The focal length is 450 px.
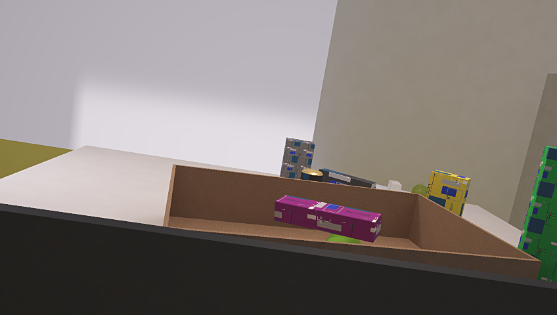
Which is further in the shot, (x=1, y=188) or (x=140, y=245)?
(x=1, y=188)

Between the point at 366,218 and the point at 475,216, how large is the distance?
85.5 cm

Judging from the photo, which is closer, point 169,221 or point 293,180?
point 169,221

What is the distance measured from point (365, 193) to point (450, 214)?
20.0 cm

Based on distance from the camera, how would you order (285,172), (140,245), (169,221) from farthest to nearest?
(285,172) → (169,221) → (140,245)

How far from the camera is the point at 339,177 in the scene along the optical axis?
1.362 meters

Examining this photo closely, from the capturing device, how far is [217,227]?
97.2 cm

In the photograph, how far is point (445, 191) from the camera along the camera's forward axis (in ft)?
3.598

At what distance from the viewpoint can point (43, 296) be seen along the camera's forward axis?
0.454m

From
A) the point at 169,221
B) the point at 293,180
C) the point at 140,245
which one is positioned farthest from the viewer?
the point at 293,180

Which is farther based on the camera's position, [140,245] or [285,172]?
[285,172]

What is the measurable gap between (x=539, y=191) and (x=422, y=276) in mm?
411

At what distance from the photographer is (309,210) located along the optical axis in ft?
2.790

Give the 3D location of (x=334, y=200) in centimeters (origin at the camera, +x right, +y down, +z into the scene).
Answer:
(13.2, 10.2, 106.1)

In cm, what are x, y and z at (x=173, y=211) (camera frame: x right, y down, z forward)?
(-23.4, 12.0, 99.1)

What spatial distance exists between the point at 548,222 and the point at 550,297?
31.9 centimetres

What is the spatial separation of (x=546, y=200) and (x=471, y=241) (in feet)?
0.584

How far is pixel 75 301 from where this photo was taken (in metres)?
0.456

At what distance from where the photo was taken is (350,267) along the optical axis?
1.518ft

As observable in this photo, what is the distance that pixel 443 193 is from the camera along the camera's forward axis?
110.0cm

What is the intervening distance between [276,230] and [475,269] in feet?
1.465

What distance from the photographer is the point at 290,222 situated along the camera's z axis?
87.5 centimetres

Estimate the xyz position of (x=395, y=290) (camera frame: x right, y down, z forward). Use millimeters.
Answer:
(122, 140, 469)
